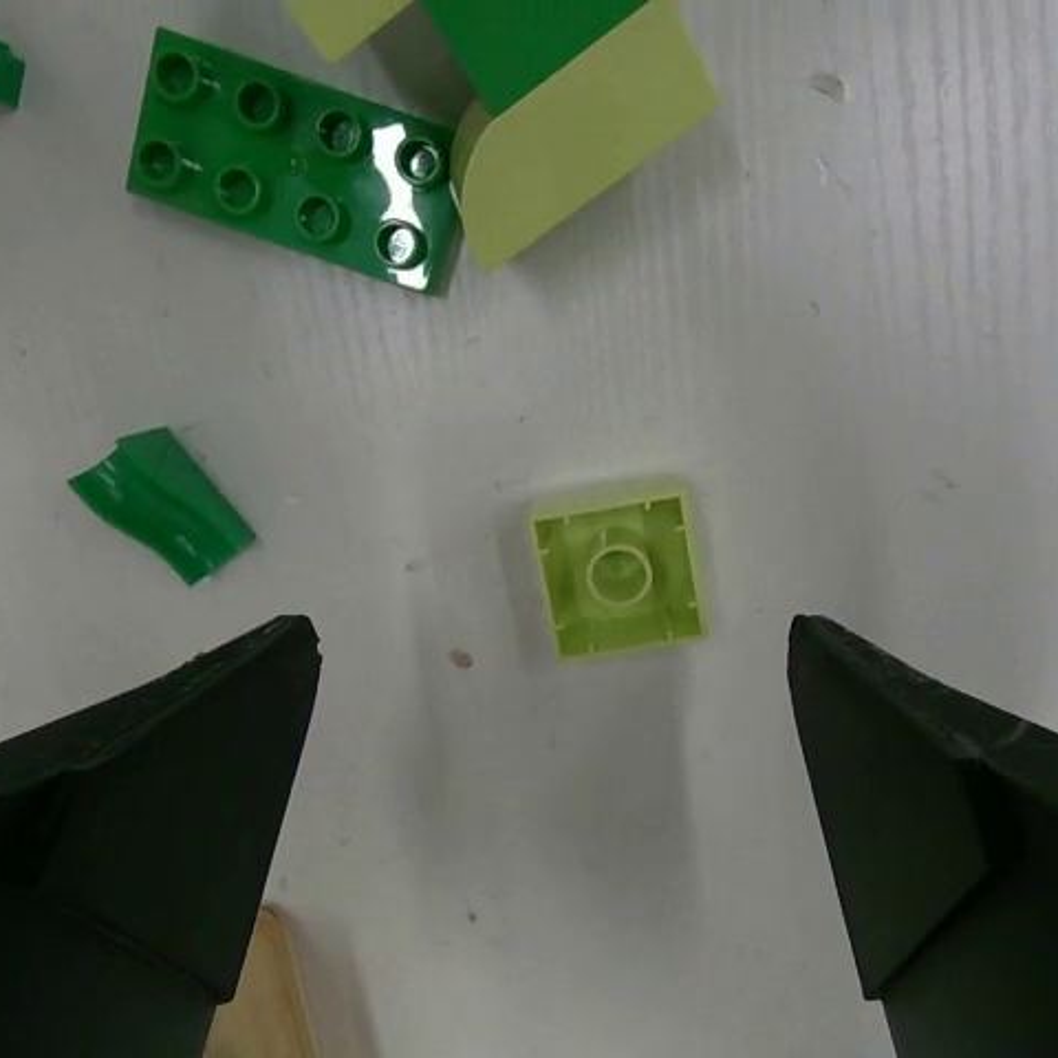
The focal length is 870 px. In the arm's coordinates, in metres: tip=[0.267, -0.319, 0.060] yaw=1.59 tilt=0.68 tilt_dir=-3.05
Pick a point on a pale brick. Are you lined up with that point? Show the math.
Pale brick: at (618, 574)
Going straight down, the gripper lands at: (559, 589)
Gap right in the picture ≈ 0.012 m
Gap up in the picture ≈ 0.004 m
Picture right, in the arm's axes = (cos(yaw), sin(yaw)) = (cos(1.59), sin(1.59)) = (-0.019, 1.000)
Picture up, in the arm's axes = (-sin(yaw), cos(yaw)) = (-1.000, -0.019)
Move = gap right · picture right + gap up · picture up = 0.012 · (-0.019, 1.000) + 0.004 · (-1.000, -0.019) = (-0.004, 0.012) m
Target = tip + move = (0.267, -0.319) + (-0.004, 0.012) = (0.263, -0.307) m
Length of the move = √((-0.004)² + 0.012²) = 0.013 m
Lined up (within 0.02 m)? 0.013 < 0.02, so yes
